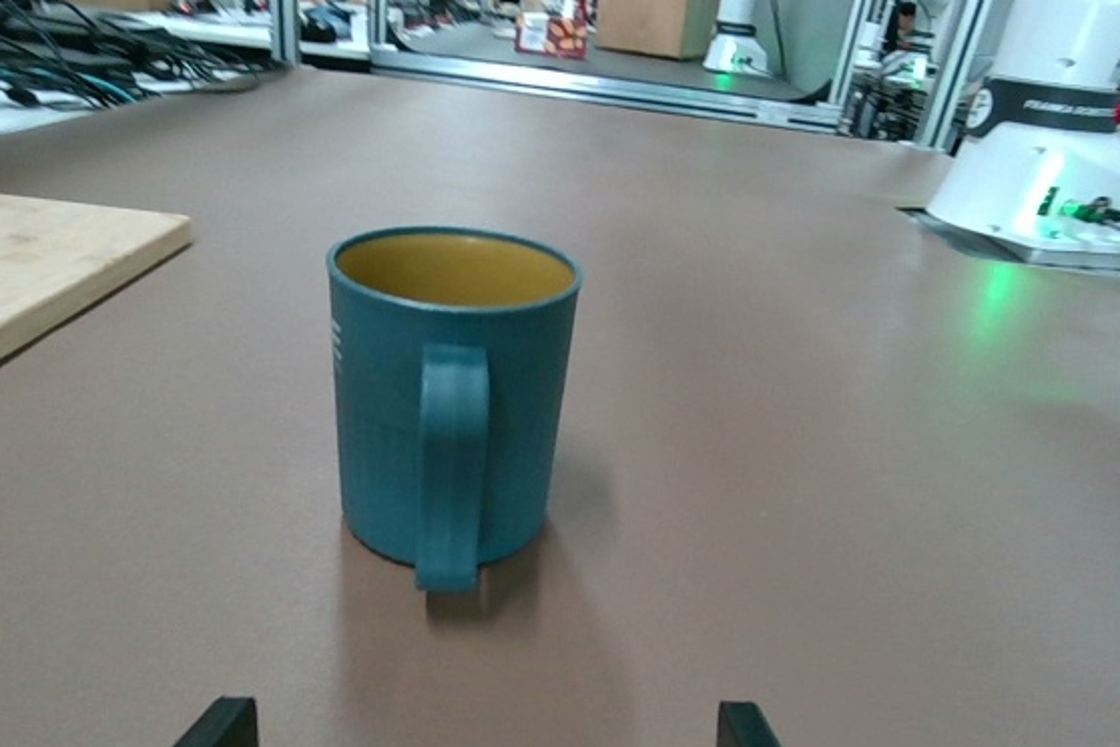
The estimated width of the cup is 7.0 centimeters.
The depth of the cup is 21.4 centimeters.
